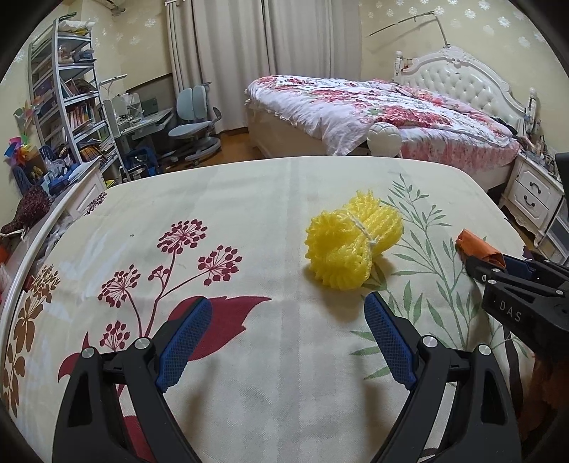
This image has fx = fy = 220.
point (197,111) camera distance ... 190.0 cm
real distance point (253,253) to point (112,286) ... 15.2 cm
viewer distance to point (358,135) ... 52.3 cm
